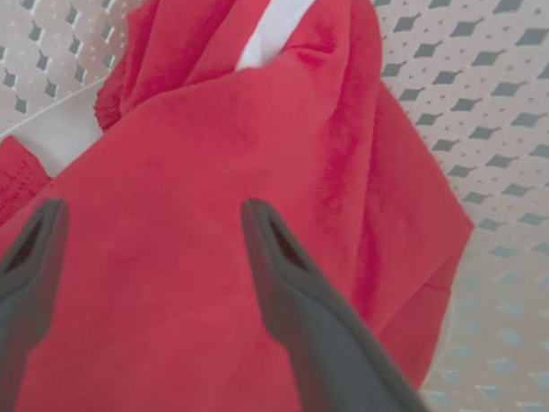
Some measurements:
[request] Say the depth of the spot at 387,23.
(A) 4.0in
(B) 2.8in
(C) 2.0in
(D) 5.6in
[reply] D
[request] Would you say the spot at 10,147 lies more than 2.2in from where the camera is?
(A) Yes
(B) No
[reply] A
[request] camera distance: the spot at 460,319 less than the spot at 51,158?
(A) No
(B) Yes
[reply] A
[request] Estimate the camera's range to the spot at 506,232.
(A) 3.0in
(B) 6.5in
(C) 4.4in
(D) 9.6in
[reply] B
